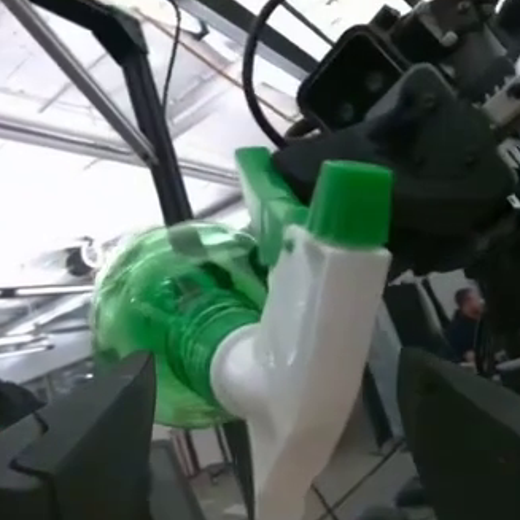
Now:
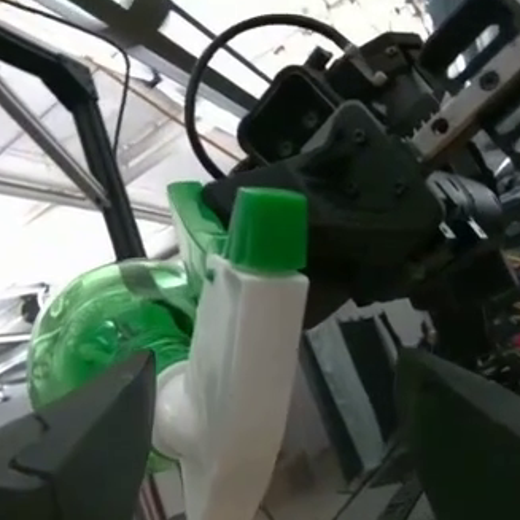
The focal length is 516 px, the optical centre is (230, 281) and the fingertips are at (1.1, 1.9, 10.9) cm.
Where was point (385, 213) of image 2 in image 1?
[453, 183]
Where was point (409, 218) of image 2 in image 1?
[478, 188]
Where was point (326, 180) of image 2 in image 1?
[392, 147]
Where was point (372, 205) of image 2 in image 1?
[440, 174]
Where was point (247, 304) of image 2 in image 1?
[329, 275]
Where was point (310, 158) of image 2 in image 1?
[377, 124]
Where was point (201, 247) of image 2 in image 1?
[275, 216]
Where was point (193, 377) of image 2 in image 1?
[264, 341]
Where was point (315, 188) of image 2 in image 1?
[381, 155]
